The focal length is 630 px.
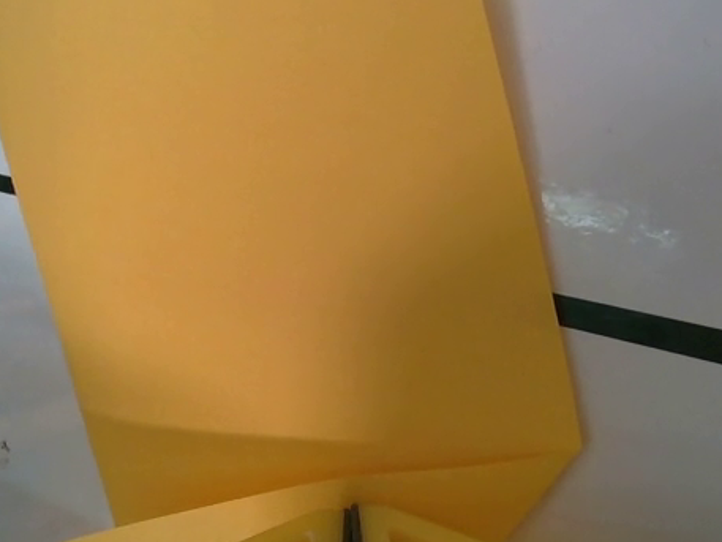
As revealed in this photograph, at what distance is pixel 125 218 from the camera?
0.119 m

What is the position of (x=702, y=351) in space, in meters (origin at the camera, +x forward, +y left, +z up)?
(0.074, -0.040, -0.010)

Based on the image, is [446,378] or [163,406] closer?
[446,378]

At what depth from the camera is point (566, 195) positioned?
0.263 feet

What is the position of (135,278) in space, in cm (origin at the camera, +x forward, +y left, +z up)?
(11.9, 4.4, -0.2)

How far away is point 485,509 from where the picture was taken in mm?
88

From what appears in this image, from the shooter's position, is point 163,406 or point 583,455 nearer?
point 583,455

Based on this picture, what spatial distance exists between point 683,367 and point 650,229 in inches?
0.67

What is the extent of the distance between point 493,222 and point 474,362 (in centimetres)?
2.0

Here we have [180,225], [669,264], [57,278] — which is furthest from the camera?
[57,278]

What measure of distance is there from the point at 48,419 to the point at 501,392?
109mm

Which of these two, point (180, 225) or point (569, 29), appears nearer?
point (569, 29)

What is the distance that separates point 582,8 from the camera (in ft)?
0.254

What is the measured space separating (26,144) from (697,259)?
0.421 ft

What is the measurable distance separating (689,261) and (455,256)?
1.12 inches

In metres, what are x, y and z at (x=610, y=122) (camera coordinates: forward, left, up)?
(0.077, -0.030, 0.018)

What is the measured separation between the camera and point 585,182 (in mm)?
79

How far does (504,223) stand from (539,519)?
4.1 cm

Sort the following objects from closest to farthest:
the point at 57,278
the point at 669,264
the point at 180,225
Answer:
the point at 669,264
the point at 180,225
the point at 57,278

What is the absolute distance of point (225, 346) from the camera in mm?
109

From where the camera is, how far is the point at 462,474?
0.293 feet

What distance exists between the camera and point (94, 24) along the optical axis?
11.7 centimetres

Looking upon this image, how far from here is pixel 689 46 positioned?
0.072 metres
